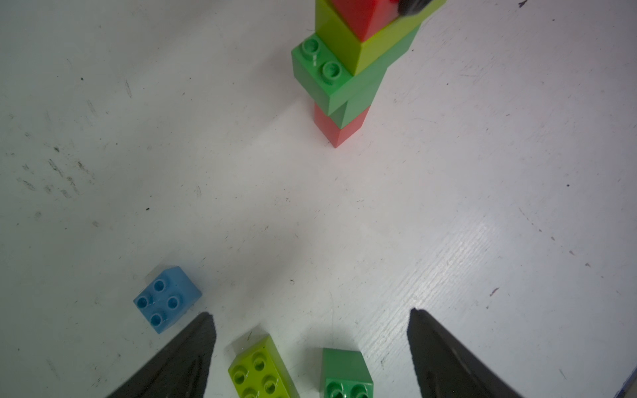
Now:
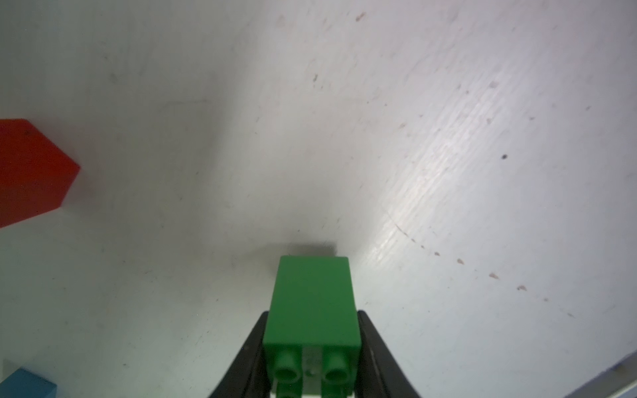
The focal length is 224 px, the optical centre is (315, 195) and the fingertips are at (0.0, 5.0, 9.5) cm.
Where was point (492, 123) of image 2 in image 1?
[580, 164]
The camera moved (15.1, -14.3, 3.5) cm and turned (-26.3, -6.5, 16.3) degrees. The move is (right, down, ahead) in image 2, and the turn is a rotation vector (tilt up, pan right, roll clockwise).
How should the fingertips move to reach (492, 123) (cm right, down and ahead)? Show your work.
In image 1: (580, 164)
Lens distortion: small
Without the rotation = (580, 164) rotated by (26.3, 6.5, -16.3) degrees = (718, -111)
Parallax in y = -111 - 123 = -234 px
Pixels from centre = -111 - 195 = -306 px
Depth = (focal length · move down - pixels from centre · move ahead) / parallax = (224 · (-14.3) - (-306) · 3.5) / (-234) = (-3203.2 - (-1071)) / (-234) = -2132.2 / (-234) = 9.1 cm
Right of the camera ≈ 7.2 cm
Down from the camera ≈ -2.7 cm
From the fingertips = (right, down, depth) - fingertips = (7.2, -2.7, 9.1) - (0.0, 5.0, 9.5) = (7.2, -7.7, -0.4) cm
Would the fingertips close on that exact spot? no
